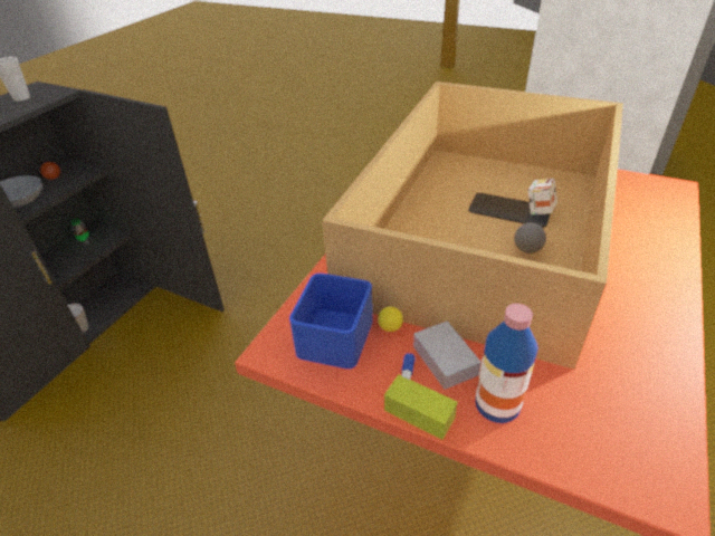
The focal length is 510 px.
Guess how far the ball at pixel (530, 238) is from the lens.
=> I'd estimate 92.2 cm.
I wonder if the phone at pixel (506, 209) is further away from the camera than the block at pixel (420, 407).
=> yes
What distance separates pixel (599, 74) from the camera?
=> The camera is 204.9 cm from pixel (599, 74).
Work out how far the block at pixel (420, 407) is from the phone at pixel (506, 209).
=> Close to 54.2 cm.
Judging from the image, how far is the ball at pixel (530, 238) from pixel (410, 153)?
=> It's about 32.0 cm.
